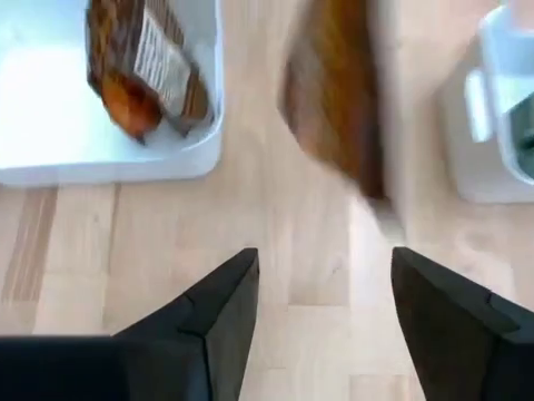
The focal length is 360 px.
**Question:** Shift needed to aim at the packet at x=148, y=85, excluding any forward motion, in centimeters? Answer in JSON. Count right and down as positive.
**Answer:** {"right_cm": -9.2, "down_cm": -4.6}

**Question:** Given the gripper's current pointing direction, how far ahead of the fingertips is the packet at x=148, y=85, in centimeters? Answer in JSON.
**Answer:** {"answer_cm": 12.0}

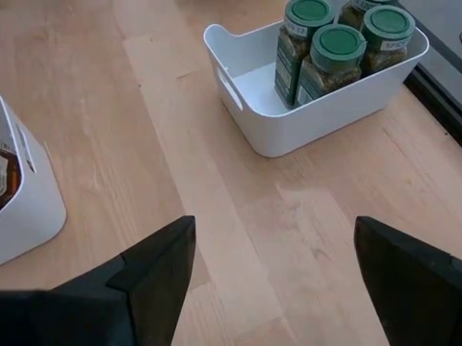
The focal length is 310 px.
**Question:** Given the gripper's current pointing direction, how far ahead of the fingertips is the white bin at x=31, y=216, in centimeters? Answer in JSON.
**Answer:** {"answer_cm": 13.0}

